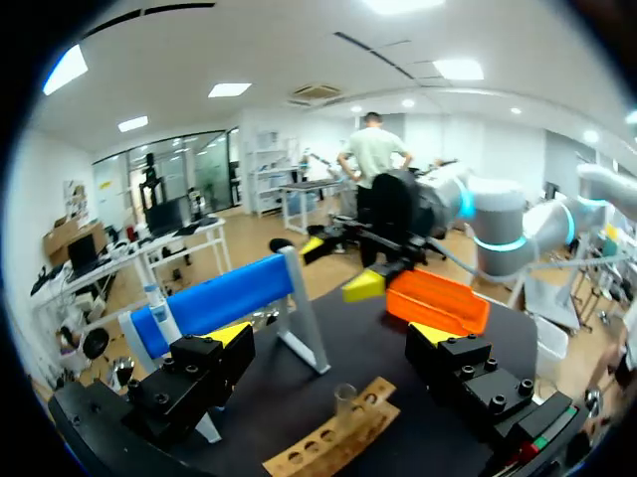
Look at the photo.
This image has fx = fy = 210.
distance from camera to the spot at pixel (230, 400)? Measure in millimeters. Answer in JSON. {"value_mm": 317}
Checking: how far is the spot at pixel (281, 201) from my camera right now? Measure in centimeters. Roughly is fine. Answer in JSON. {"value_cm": 459}
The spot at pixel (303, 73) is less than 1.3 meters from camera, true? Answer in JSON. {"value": false}
